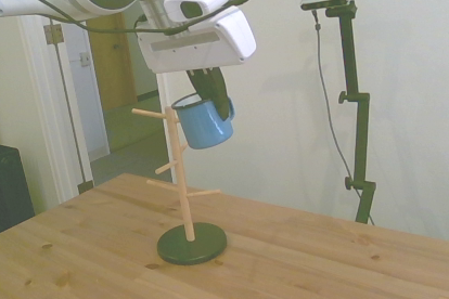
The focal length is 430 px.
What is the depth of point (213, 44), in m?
0.59
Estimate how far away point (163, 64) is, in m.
0.68
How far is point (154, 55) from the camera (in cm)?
68.3
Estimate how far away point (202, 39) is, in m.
0.60
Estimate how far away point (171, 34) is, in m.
0.61
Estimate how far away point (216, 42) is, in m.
0.59
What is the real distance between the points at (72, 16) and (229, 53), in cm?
22.1
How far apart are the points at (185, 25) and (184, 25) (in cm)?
0.3
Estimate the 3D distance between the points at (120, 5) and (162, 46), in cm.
14.6
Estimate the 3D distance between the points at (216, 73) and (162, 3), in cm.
13.5
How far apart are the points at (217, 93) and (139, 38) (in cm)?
15.3
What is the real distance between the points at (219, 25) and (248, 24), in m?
0.05
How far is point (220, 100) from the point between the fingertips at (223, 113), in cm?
3.3
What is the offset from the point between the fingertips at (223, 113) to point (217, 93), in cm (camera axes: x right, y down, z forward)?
-1.3, -2.9, -3.5
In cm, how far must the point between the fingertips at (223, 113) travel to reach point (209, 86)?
5.9
